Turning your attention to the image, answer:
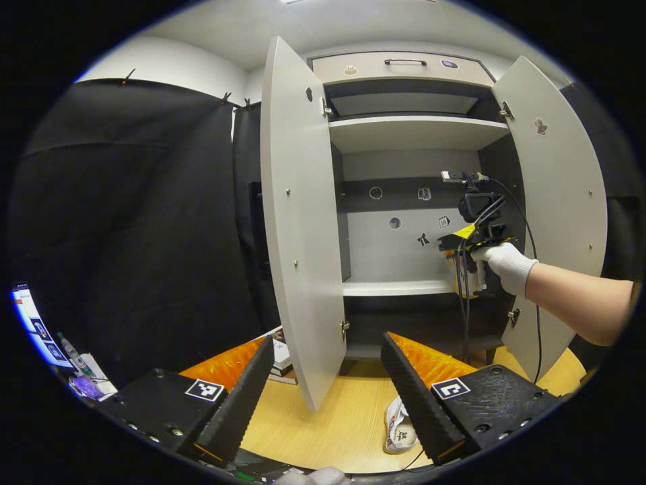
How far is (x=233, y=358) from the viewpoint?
100 mm

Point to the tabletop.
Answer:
[334,424]

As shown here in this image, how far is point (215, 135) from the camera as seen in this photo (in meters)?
0.778

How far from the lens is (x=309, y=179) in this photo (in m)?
0.301

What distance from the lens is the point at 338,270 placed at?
42.8 centimetres

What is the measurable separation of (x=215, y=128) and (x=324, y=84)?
25.41 inches

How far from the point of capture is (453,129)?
0.386 meters

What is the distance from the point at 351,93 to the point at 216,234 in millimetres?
774

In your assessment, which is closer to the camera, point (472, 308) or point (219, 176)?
point (472, 308)

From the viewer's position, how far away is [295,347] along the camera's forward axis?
0.771 feet

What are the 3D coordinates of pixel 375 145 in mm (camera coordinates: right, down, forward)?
(151, -324, 558)

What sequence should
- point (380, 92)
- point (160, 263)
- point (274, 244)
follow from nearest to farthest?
1. point (274, 244)
2. point (380, 92)
3. point (160, 263)

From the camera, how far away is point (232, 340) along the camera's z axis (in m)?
0.853

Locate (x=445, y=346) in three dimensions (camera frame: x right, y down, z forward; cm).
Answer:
(31.4, 30.7, 43.3)

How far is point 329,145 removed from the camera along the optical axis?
40.4cm

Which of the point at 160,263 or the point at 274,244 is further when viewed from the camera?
the point at 160,263

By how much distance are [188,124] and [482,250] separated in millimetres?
1071

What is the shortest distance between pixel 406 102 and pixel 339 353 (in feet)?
2.592
